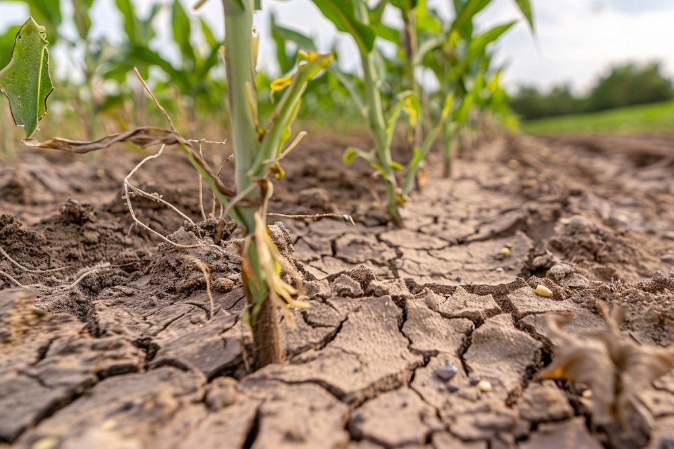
What is the length of the dried twig at <315, 216> at its widest or tallest, whichever is longer in mm?
68

Longest visible extent of the exposed root at <207, 279> in mm?
46

What distance separates the exposed root at <207, 279> from the camera in mm?
337

